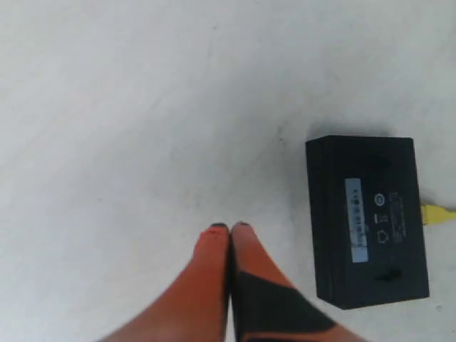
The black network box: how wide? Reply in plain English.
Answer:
It's about 5.6cm across.
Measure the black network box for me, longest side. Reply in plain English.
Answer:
Maybe 8.1cm.
